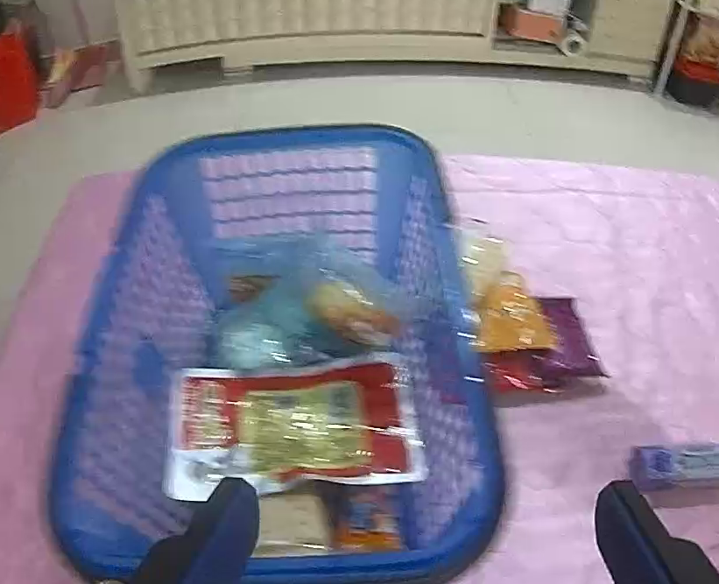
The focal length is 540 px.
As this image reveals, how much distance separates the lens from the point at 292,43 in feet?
4.761

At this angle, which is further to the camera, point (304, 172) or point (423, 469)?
point (304, 172)

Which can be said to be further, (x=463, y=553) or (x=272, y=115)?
(x=272, y=115)

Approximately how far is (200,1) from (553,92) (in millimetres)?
1071

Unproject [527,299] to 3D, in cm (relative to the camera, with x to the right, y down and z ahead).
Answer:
(11.8, 0.5, 36.4)

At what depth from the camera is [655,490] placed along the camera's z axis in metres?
0.274

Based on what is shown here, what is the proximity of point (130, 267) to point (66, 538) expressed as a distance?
0.464 feet

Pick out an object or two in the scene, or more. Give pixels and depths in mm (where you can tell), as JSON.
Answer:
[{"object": "long white cabinet", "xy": [380, 2], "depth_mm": 1371}, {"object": "see-through blue bag", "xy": [292, 321]}]

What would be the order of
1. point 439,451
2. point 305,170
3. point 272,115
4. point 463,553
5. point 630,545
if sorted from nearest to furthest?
point 630,545, point 463,553, point 439,451, point 305,170, point 272,115

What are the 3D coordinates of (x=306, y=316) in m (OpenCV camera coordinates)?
(-0.031, 0.014, 0.307)

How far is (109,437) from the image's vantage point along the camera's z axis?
216 mm

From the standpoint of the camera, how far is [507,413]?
0.320 m

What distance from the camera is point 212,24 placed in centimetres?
139.9

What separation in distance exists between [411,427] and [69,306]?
291mm

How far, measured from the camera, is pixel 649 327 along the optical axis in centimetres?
36.0

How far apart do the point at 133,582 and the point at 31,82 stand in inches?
76.48

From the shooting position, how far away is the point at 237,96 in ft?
4.770

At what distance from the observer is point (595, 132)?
132.9 cm
